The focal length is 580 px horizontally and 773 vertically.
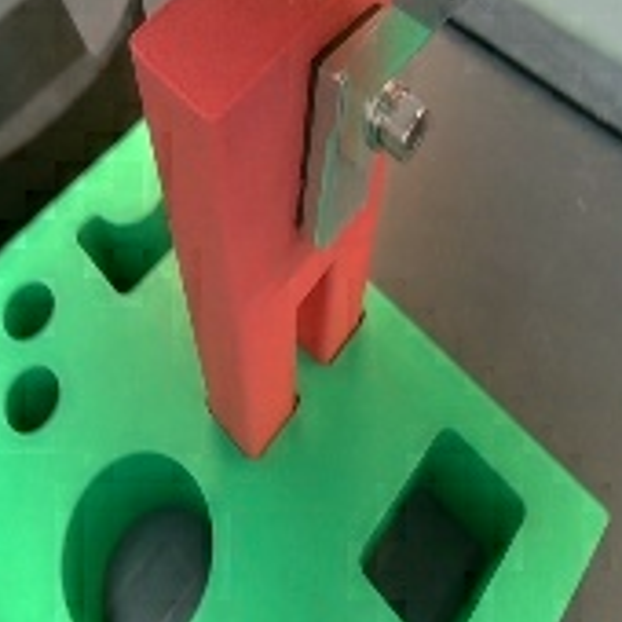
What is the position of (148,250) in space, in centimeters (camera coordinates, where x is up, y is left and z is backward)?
(2.1, 7.6, -26.1)

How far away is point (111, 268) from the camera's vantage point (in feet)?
0.872

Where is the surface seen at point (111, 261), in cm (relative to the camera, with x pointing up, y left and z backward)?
(1.7, 9.4, -26.3)

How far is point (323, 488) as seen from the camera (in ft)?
0.663

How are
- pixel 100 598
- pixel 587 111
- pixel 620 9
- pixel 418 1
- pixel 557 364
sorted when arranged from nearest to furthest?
pixel 620 9
pixel 418 1
pixel 100 598
pixel 557 364
pixel 587 111

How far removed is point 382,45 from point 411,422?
0.125 metres

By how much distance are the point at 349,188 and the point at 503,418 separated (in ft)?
0.358

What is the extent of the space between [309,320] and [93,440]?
8.6cm

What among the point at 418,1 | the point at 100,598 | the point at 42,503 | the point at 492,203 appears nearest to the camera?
the point at 418,1

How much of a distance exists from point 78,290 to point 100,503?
66mm

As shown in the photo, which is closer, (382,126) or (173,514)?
(382,126)

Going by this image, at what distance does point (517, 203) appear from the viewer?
0.313m

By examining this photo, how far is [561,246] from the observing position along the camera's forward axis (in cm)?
30.2

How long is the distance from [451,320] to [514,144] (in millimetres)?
96

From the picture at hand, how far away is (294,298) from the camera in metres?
0.162

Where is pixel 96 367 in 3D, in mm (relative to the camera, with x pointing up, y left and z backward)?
(-17, 84, -217)

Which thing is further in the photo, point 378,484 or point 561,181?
point 561,181

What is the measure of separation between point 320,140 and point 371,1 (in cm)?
2.3

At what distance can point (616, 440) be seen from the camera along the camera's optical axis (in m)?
0.264

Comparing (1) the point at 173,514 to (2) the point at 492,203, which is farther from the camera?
(2) the point at 492,203

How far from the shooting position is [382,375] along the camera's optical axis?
0.220 m

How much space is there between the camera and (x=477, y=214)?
30.9cm

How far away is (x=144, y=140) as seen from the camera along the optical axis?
26.4cm
